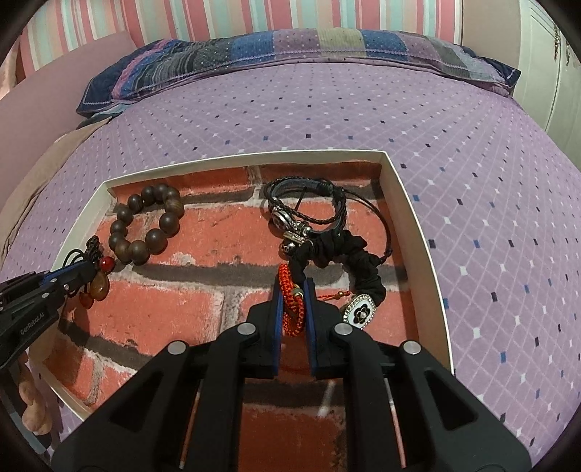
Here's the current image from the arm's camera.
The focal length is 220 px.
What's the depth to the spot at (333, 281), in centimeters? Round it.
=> Approx. 14 centimeters.
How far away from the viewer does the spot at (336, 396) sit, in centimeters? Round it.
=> Approx. 10 centimeters.
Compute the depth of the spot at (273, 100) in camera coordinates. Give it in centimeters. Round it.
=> Approx. 36 centimeters.
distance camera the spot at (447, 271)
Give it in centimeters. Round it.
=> Approx. 14 centimeters.
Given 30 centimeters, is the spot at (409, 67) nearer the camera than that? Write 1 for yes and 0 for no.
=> 0
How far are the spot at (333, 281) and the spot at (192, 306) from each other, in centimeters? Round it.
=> Approx. 10 centimeters.
